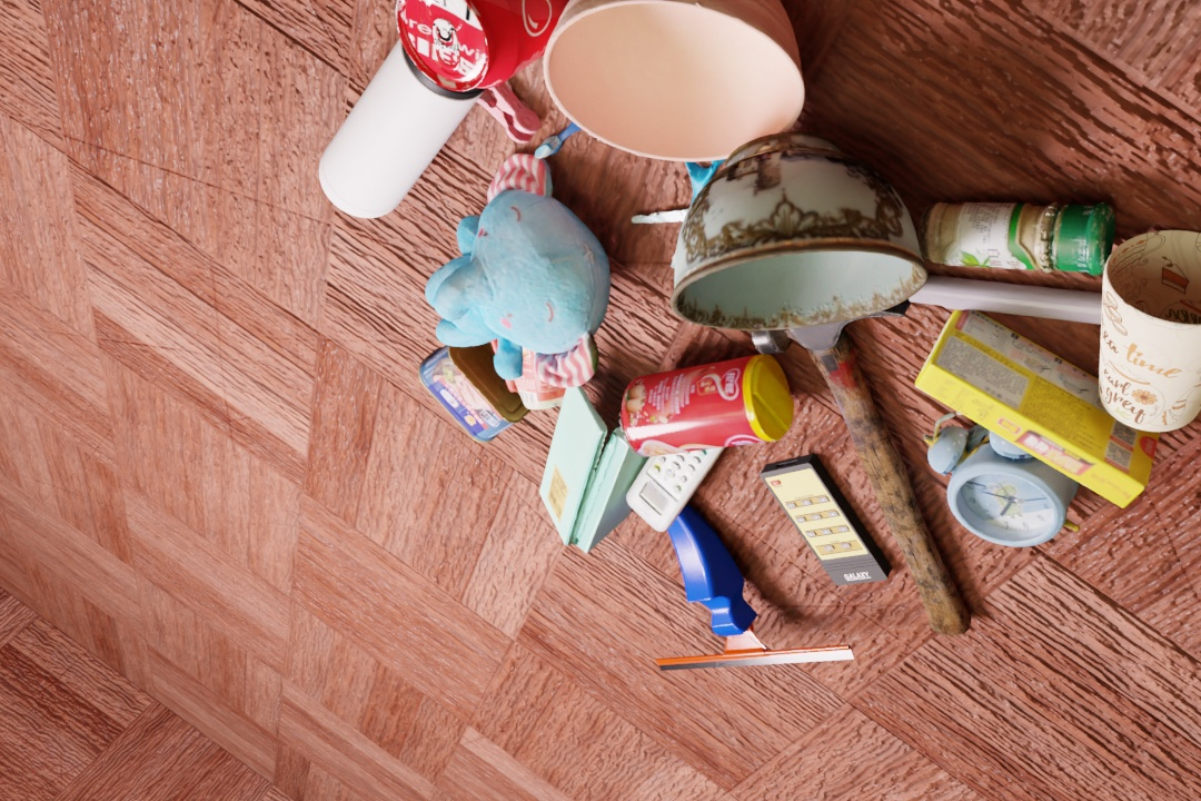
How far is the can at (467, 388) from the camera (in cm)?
94.9
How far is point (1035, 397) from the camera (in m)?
0.643
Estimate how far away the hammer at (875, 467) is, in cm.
79.0
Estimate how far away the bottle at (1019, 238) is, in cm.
61.1
